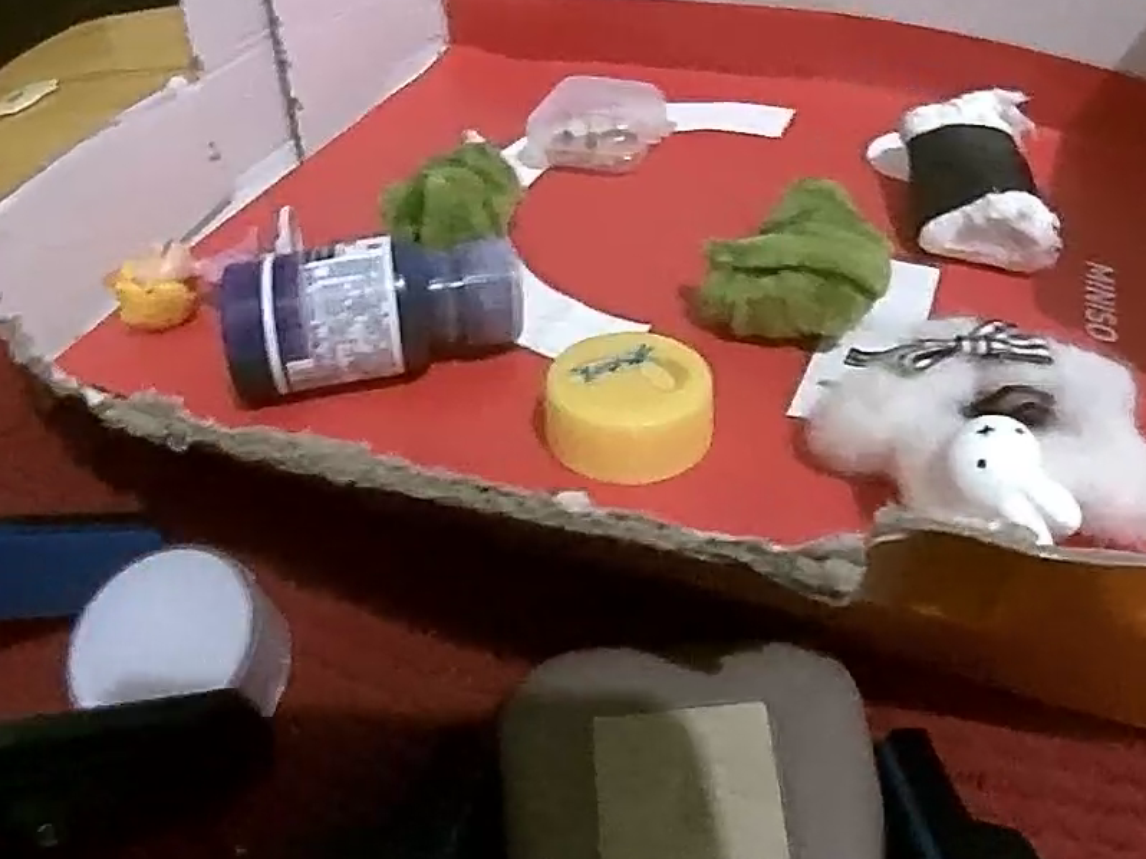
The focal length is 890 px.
<question>On the image's horizontal axis, does the yellow lid fall left or right of the small figurine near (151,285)?</question>
<answer>Right</answer>
<question>For grasp planning: is the width of the yellow lid more than 5.6 cm?</question>
<answer>No</answer>
